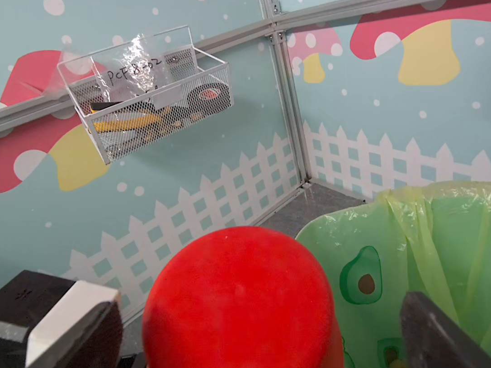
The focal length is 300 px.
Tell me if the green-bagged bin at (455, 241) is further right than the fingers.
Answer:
yes
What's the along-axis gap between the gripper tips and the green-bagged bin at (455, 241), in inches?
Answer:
Roughly 6.8 in.
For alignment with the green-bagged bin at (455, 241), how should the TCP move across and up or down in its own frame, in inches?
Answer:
You'd move 7.8 in to the right and 4.7 in down.
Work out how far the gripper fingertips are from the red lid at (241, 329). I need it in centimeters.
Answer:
My estimate: 0.5 cm.
